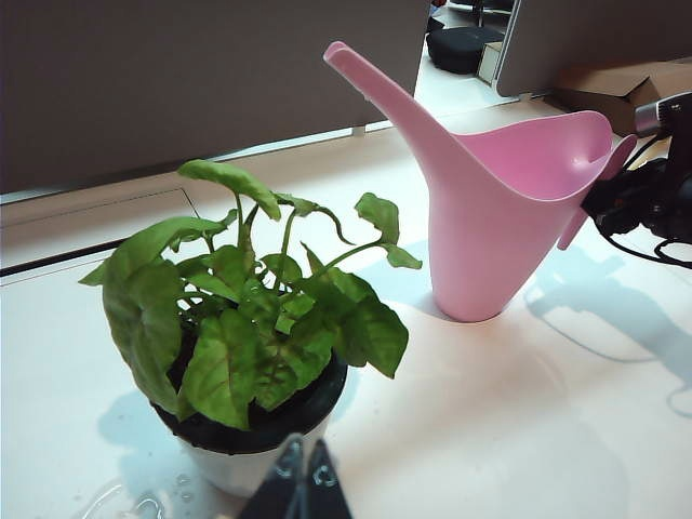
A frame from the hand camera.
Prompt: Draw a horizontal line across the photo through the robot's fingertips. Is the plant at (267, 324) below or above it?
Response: Above

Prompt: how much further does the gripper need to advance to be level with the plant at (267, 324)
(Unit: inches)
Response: Around 5.7 in

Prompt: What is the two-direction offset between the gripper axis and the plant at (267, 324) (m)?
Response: Left: 0.038 m, then down: 0.076 m

